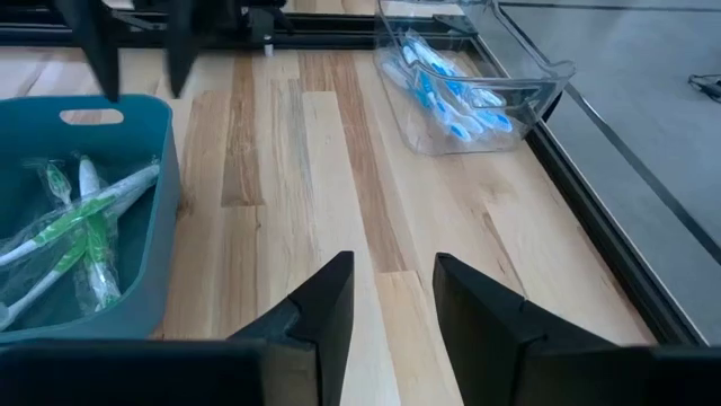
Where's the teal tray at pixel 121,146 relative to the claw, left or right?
Left

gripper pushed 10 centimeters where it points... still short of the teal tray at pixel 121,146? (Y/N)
Y

